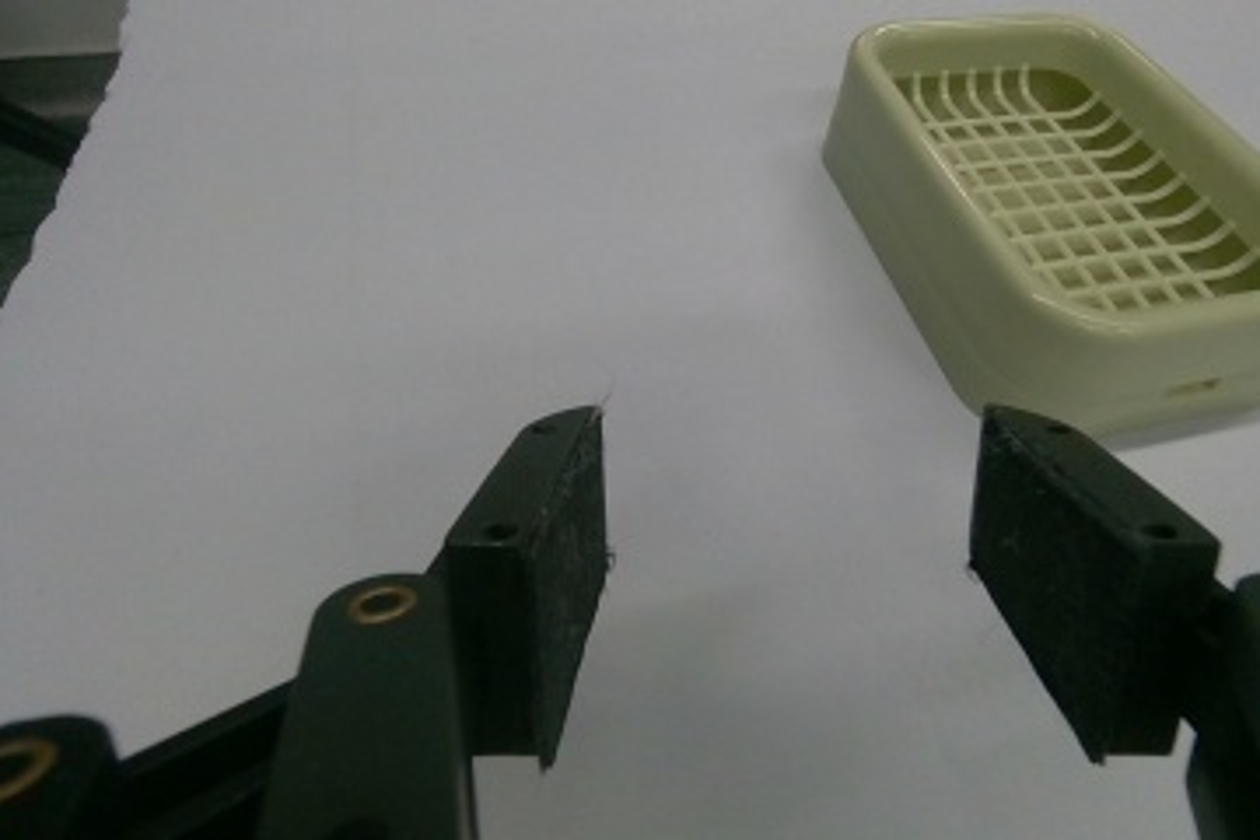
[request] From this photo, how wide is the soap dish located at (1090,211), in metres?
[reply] Close to 0.131 m.
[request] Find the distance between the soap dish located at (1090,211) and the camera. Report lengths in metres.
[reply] Around 0.192 m.
